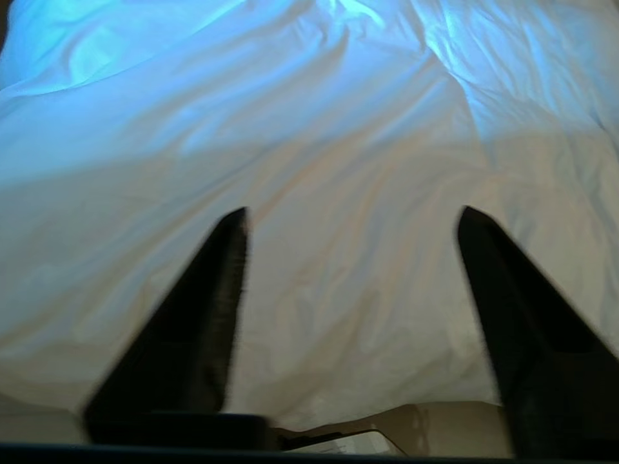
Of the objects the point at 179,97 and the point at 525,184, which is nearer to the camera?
the point at 179,97

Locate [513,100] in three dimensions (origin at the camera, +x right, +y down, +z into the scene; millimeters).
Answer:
(493, -315, 996)

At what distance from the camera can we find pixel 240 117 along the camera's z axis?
0.59 meters

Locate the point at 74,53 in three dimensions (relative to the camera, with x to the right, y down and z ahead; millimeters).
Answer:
(-313, -238, 564)

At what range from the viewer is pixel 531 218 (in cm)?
78.3

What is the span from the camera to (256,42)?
0.69m

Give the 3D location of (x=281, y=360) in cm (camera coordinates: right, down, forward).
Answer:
(-3.8, 17.9, 57.9)

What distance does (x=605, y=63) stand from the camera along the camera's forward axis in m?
1.27

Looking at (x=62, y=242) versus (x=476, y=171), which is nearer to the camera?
(x=62, y=242)

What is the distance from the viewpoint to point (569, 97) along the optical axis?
113.3 centimetres

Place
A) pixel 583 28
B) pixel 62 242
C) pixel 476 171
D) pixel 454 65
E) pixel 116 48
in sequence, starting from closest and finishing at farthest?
pixel 62 242 < pixel 116 48 < pixel 476 171 < pixel 454 65 < pixel 583 28

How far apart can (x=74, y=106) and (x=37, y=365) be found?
32.1cm

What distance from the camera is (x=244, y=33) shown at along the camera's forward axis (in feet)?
2.25

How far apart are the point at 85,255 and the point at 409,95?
2.080ft

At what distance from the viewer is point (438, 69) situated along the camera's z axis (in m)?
0.91

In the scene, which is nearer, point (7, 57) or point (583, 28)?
point (7, 57)

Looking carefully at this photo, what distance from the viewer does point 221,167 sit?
544 millimetres

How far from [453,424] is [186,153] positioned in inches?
46.00

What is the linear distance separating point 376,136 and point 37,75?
495 millimetres

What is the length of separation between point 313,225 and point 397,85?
0.40 meters

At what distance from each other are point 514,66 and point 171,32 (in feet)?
2.86

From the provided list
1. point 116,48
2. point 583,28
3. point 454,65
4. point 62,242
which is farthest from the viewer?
point 583,28

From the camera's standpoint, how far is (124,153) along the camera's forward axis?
1.684 feet
